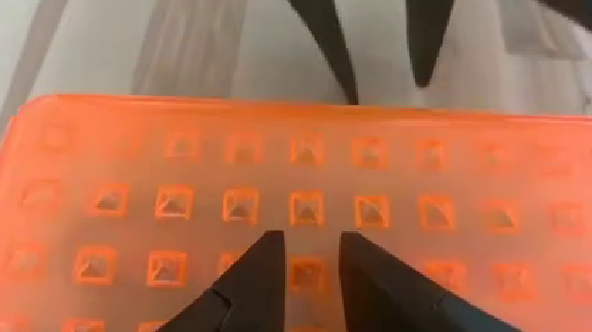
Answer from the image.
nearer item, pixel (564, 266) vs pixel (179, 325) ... pixel (179, 325)
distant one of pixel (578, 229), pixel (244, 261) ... pixel (578, 229)
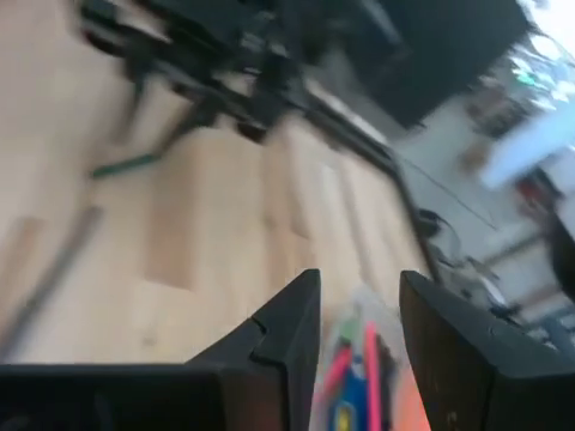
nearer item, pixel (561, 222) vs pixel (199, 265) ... pixel (199, 265)
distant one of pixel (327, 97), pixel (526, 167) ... pixel (526, 167)
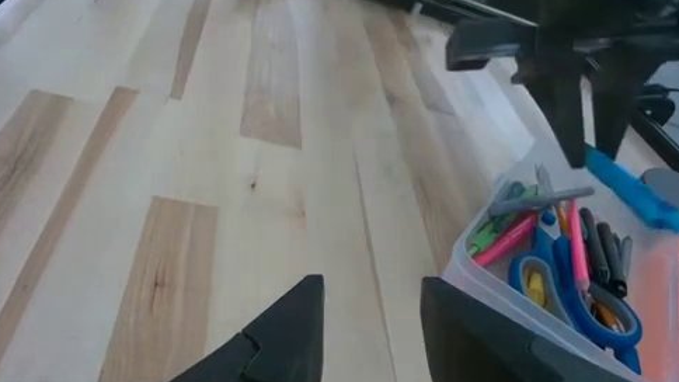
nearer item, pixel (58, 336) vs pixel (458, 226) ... pixel (58, 336)
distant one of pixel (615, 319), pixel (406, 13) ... pixel (406, 13)
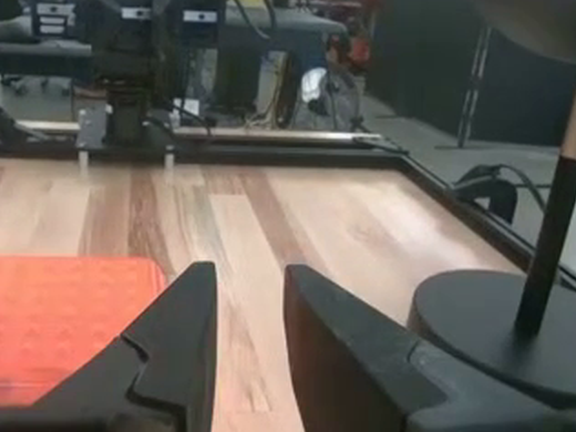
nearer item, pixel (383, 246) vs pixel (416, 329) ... pixel (416, 329)
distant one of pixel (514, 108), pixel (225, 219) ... pixel (514, 108)
